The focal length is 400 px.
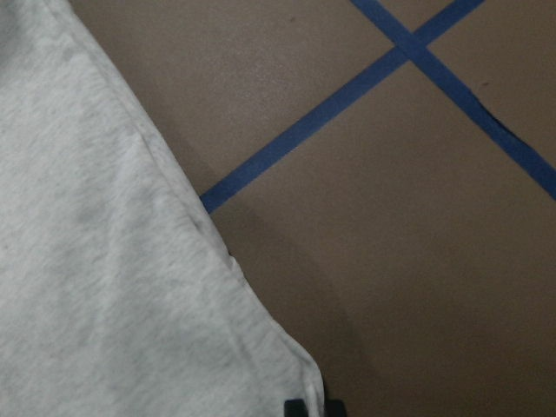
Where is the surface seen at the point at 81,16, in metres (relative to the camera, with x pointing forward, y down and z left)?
(0.229, -0.109, 0.113)

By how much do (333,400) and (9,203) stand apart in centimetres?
17.4

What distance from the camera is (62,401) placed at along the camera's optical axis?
17.1 centimetres

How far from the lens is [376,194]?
182mm

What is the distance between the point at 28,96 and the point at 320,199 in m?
0.16

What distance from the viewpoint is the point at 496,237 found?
171mm

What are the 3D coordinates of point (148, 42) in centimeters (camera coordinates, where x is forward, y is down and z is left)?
(21.9, -9.0, 7.1)

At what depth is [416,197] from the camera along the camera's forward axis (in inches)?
7.05

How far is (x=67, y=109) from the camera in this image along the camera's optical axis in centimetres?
20.2

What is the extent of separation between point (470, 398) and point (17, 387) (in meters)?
0.19

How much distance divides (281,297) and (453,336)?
7.2 cm

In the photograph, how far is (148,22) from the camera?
22.2 cm

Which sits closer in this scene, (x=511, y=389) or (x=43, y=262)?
(x=511, y=389)

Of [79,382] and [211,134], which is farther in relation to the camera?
[211,134]

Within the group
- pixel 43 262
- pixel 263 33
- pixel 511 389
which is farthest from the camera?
pixel 263 33

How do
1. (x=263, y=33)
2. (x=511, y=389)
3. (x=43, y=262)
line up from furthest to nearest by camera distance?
(x=263, y=33) > (x=43, y=262) > (x=511, y=389)

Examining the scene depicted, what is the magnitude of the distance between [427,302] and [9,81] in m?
0.24

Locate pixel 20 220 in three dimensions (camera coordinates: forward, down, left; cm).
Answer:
(19.1, 0.6, 12.3)

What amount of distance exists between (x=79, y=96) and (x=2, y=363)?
13.0cm

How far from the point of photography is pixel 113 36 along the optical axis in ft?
0.73

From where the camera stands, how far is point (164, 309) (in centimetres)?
17.2

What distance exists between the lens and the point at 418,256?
0.568ft

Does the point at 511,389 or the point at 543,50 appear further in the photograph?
the point at 543,50
